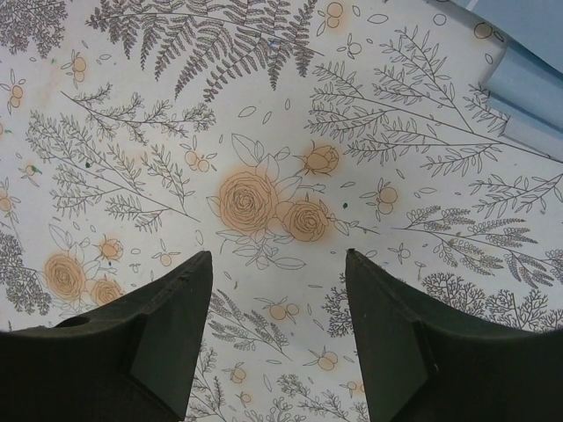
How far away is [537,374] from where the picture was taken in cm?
4.2

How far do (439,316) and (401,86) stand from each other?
0.150 m

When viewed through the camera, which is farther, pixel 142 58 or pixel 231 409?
pixel 231 409

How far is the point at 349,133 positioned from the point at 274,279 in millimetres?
106

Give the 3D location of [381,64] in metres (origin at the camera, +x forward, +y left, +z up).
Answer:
(0.192, -0.056, 0.084)

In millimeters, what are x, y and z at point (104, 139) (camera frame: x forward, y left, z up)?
(246, 127, 54)

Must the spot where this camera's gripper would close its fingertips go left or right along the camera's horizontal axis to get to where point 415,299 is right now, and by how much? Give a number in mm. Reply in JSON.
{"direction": "right", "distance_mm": 37}

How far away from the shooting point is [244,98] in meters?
0.215

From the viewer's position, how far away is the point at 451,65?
18.3cm

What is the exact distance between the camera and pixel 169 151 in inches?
9.23

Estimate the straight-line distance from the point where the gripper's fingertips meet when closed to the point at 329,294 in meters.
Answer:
0.088

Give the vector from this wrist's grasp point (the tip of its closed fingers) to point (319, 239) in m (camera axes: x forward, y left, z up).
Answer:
(0.070, -0.025, 0.003)

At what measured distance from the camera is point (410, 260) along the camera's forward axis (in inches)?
8.18

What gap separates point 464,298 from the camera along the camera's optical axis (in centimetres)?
20.4

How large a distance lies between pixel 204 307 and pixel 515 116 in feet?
0.596

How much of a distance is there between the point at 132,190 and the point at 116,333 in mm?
202

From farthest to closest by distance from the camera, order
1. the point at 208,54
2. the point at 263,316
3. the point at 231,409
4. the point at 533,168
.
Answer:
the point at 231,409, the point at 263,316, the point at 208,54, the point at 533,168

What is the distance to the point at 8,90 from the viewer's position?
0.849 feet

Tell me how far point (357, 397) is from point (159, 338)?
193 mm

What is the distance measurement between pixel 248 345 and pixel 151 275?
8.8 cm

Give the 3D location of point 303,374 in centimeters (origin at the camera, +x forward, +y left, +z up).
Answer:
(24.0, -1.5, -11.2)

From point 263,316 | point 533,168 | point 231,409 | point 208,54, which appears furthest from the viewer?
point 231,409

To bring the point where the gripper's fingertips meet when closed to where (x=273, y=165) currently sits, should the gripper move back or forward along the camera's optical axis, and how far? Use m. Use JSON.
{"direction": "forward", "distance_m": 0.069}

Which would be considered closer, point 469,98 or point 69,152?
point 469,98

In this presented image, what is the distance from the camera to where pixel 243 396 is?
256mm

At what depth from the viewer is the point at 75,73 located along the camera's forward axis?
0.242m
